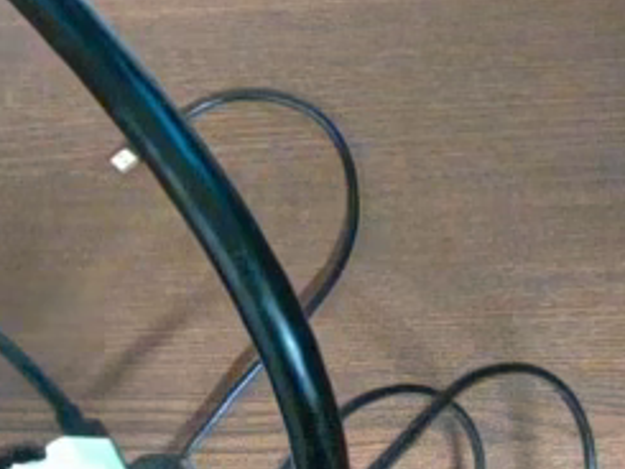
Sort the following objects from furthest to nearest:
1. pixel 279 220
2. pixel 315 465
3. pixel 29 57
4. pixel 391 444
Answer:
pixel 29 57
pixel 279 220
pixel 391 444
pixel 315 465

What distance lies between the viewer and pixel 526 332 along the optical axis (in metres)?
0.465

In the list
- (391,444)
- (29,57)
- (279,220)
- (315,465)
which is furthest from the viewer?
(29,57)

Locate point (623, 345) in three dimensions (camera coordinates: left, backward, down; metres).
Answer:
(-0.176, -0.461, 0.063)

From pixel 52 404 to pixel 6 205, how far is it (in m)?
0.124

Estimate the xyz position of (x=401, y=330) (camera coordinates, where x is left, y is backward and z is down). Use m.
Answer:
(-0.051, -0.470, 0.054)

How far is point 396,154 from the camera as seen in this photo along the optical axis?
1.636 ft

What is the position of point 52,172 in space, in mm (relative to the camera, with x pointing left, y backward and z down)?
(157, -508, -38)

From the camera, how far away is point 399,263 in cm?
48.1

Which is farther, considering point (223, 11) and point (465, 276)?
point (223, 11)

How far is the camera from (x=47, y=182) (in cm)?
50.7

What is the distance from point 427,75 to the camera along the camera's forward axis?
0.512m

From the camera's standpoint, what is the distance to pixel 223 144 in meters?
0.507

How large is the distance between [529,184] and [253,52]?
189 millimetres

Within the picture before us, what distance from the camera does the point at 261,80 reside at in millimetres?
517

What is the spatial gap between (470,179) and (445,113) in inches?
1.77

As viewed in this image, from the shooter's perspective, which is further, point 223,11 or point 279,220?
point 223,11

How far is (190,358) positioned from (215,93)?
16.4cm

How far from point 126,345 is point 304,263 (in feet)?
0.368

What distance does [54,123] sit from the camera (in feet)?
1.696

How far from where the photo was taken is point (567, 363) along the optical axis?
1.508 feet

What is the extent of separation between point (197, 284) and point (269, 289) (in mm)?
403
